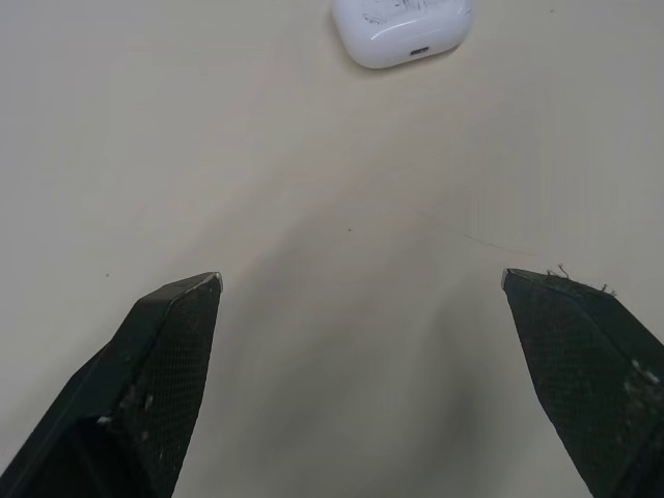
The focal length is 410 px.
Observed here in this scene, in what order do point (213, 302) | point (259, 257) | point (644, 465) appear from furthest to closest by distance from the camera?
point (259, 257) → point (213, 302) → point (644, 465)

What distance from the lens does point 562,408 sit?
0.076m

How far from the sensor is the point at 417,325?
121 mm

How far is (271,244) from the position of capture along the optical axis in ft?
0.433

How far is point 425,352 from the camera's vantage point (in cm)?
11.8

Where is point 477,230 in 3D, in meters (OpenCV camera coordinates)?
(0.046, -0.006, 0.131)

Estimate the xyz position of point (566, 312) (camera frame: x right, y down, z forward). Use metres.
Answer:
(0.043, 0.012, 0.075)

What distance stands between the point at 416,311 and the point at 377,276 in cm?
1.6

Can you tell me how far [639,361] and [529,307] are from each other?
2.9 centimetres

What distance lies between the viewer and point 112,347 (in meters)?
0.065

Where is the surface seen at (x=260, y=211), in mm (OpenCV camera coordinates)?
(-24, -13, 135)

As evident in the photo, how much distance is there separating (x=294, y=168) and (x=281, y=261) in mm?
33

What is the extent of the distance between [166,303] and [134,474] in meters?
0.028

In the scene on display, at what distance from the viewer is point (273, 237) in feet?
0.436

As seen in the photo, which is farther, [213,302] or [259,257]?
[259,257]

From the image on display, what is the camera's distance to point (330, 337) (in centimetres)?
11.9

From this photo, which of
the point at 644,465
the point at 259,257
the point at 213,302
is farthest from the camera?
the point at 259,257

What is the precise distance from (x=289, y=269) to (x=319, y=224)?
1.8cm

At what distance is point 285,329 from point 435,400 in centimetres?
4.6

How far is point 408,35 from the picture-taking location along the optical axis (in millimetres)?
138

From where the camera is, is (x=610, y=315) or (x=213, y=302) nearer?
(x=610, y=315)

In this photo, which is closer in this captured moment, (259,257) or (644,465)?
(644,465)

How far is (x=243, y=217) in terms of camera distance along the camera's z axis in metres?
0.135
